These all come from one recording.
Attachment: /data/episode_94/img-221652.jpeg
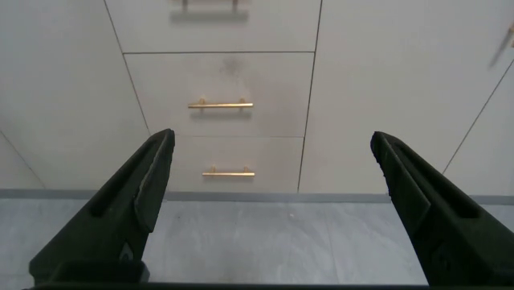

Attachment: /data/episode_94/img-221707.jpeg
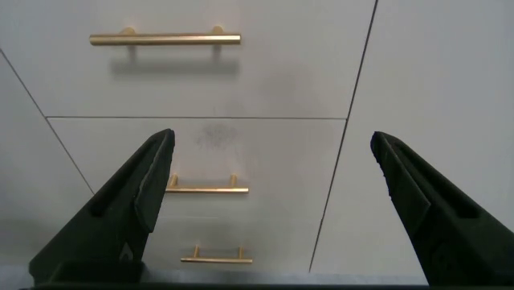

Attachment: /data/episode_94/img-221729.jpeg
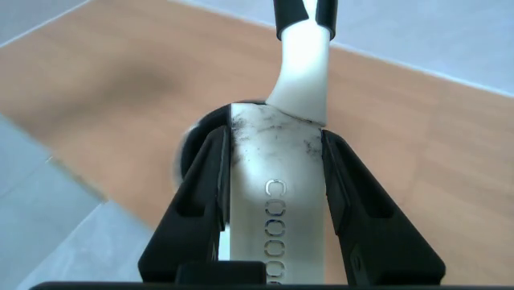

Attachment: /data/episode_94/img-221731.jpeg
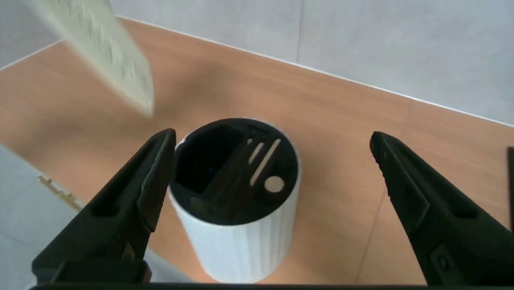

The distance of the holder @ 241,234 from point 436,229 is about 20.4 centimeters.
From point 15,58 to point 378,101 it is 108.9 centimeters.
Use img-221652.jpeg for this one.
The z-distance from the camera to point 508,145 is 74.4 centimeters.
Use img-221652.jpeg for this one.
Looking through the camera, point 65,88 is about 64.4 centimeters away.
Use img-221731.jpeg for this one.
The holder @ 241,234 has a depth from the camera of 26.2 centimeters.
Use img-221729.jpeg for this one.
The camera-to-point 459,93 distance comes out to 54.1 centimeters.
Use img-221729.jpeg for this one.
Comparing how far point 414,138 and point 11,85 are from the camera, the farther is point 11,85.
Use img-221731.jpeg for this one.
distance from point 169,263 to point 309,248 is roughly 22.6 centimeters
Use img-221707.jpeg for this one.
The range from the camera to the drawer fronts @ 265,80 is 30.9 centimeters.
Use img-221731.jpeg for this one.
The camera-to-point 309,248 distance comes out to 41.6 centimeters.
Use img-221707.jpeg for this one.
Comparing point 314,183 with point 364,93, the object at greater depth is point 314,183.
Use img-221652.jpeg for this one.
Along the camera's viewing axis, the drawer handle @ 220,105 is 65.3 centimeters out.
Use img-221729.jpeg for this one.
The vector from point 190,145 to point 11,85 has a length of 78.0 centimeters.
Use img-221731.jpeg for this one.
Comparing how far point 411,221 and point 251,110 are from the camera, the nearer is point 411,221.
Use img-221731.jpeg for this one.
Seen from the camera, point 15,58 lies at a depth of 81.8 centimeters.
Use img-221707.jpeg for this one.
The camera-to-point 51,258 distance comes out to 6.3 centimeters.
